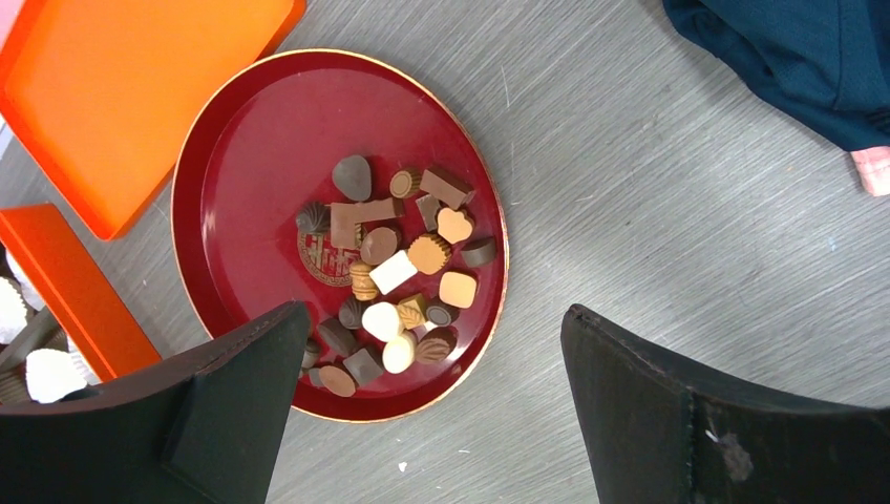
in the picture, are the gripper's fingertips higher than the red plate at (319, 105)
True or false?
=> false
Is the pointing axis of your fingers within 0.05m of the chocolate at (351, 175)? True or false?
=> false
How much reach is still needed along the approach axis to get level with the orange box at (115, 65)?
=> 0.317m
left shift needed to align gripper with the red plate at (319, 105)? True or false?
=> true
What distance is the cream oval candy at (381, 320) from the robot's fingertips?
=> 0.221m
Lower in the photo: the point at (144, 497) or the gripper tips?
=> the point at (144, 497)
